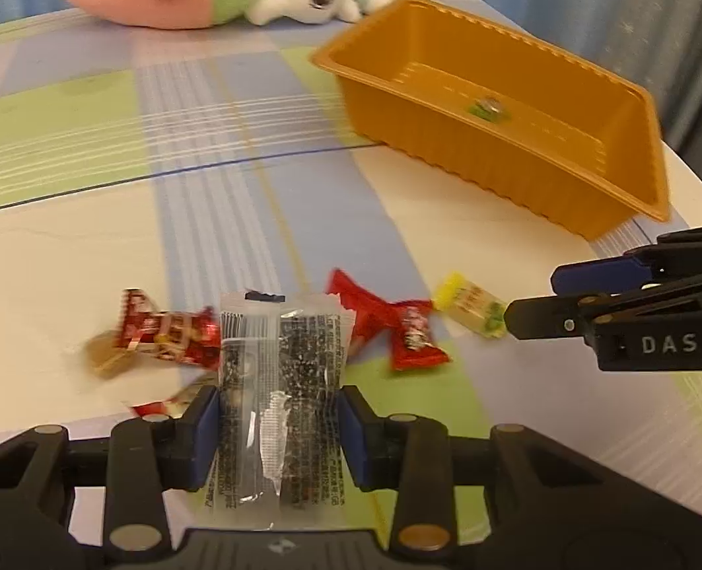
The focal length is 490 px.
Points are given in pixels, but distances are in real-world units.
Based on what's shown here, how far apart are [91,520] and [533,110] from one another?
483 millimetres

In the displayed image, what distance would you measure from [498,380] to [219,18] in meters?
0.446

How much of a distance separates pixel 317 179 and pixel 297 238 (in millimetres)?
60

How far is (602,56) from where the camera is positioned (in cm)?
110.8

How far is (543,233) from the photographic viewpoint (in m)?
0.338

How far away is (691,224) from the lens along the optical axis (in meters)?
0.384

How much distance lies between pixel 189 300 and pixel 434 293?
0.140m

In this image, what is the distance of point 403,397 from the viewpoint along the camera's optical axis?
0.243 metres

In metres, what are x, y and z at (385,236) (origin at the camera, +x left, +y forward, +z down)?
(-0.022, 0.313, -0.031)

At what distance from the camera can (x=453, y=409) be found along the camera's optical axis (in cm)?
24.3

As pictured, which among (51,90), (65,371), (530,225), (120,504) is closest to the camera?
(120,504)

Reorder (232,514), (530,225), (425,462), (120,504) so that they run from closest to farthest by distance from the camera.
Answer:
(120,504) < (425,462) < (232,514) < (530,225)

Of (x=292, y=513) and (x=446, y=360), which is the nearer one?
(x=292, y=513)

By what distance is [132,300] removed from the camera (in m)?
0.223

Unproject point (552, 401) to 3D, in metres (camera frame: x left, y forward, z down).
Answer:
(-0.113, 0.253, 0.064)

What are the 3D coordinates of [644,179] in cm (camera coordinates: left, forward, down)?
(-22.6, 32.1, -7.7)

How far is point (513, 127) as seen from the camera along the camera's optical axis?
41.9cm

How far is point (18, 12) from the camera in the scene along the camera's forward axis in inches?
20.47

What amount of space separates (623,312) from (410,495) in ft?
0.442

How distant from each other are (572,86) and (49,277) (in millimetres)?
468

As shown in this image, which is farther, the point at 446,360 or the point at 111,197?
the point at 111,197

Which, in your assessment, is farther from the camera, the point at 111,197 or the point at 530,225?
the point at 530,225

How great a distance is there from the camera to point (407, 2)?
0.428 meters
